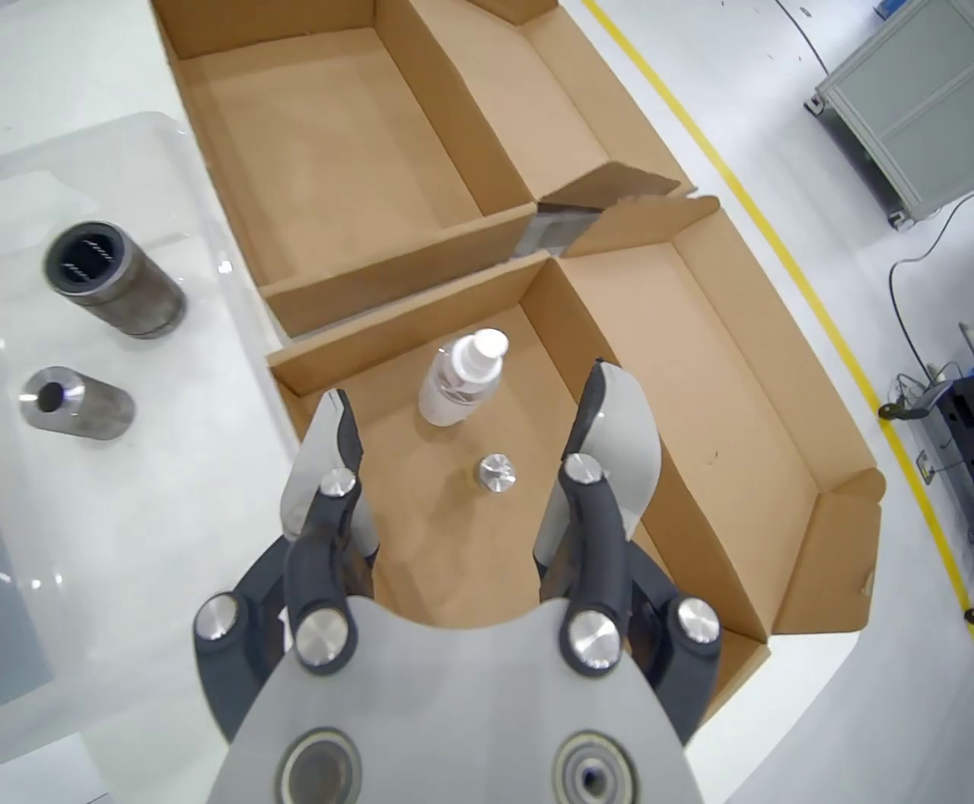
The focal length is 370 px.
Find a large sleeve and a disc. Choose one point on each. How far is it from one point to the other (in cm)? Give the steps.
Large sleeve: at (114, 279), depth ≈ 19.9 cm
Disc: at (498, 470), depth ≈ 24.0 cm
Gap across the image ≈ 25.3 cm
Depth gap = 24.0 - 19.9 = 4.1 cm
Total distance = √(gap across the image² + depth gap²) = √(25.3² + 4.1²) = 25.6 cm
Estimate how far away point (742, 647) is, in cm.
24.1
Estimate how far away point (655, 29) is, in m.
1.509
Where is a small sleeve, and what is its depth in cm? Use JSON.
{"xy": [74, 400], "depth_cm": 19.7}
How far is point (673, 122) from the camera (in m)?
1.349
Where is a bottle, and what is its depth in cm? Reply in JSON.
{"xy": [460, 379], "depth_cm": 18.5}
